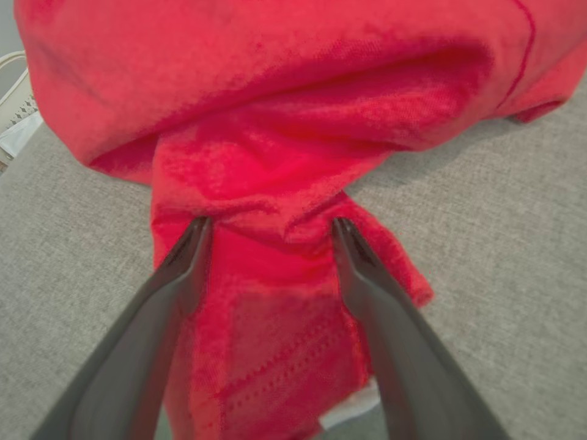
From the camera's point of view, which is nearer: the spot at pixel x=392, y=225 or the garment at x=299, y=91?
I'd say the garment at x=299, y=91.

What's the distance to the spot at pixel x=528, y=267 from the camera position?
Approximately 103 millimeters.

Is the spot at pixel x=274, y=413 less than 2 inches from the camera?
No

